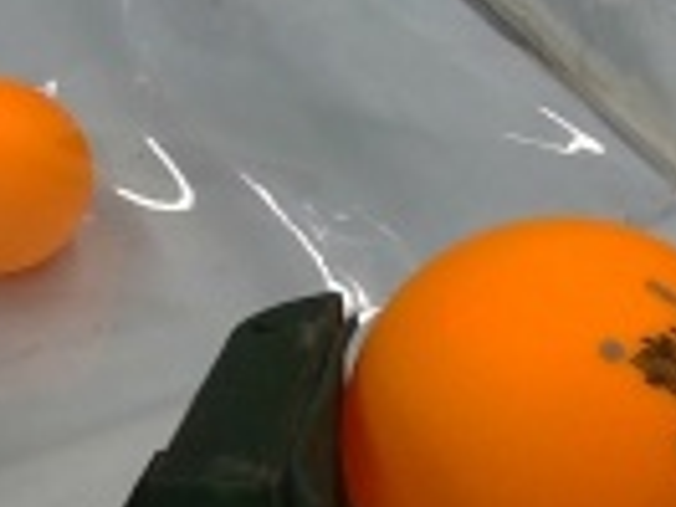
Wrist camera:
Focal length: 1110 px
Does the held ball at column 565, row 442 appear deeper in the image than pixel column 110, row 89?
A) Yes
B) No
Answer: B)
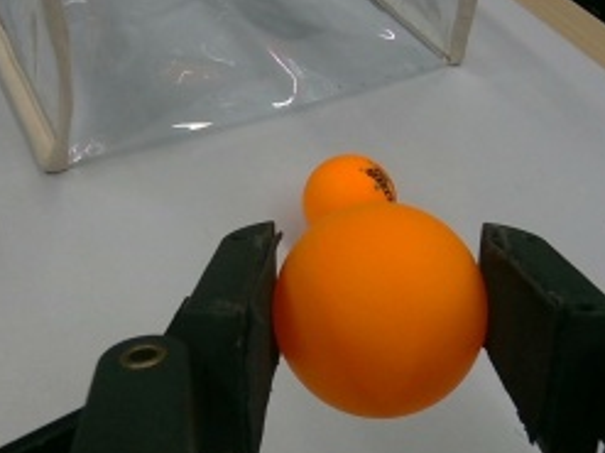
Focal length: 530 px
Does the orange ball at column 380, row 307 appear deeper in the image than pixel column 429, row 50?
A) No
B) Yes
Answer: A)
